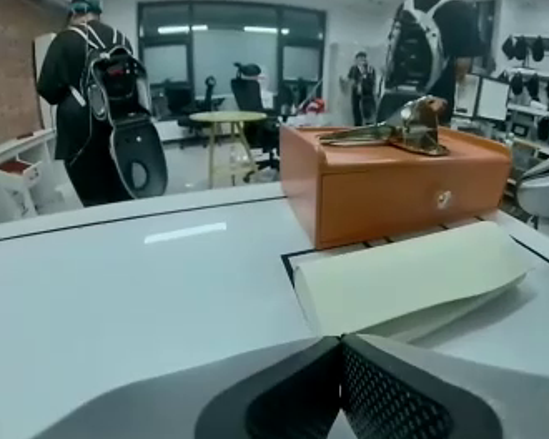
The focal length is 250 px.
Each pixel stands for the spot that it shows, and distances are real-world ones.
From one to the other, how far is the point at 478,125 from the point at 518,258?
2.836 meters

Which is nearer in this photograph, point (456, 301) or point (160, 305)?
point (456, 301)

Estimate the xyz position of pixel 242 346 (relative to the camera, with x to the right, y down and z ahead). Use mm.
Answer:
(-20, 71, 136)

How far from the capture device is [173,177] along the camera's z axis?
289.9cm

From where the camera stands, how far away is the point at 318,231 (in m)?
0.192

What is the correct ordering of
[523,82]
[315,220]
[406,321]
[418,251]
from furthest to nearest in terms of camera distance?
[523,82] > [315,220] > [418,251] > [406,321]

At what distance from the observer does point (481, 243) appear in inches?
5.57

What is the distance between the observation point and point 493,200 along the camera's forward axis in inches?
8.71

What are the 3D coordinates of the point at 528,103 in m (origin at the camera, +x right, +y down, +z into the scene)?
(2.664, -1.283, 1.660)

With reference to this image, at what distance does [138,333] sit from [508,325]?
0.769 feet

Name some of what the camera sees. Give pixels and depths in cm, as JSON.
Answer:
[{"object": "case", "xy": [408, 276], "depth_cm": 12.9}]

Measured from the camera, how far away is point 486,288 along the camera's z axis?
115 millimetres

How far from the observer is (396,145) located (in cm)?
21.7

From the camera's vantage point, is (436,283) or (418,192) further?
(418,192)

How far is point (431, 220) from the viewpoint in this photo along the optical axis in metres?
0.210

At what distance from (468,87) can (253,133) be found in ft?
7.384

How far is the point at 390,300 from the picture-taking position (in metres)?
0.118

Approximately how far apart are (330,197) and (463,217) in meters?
0.168
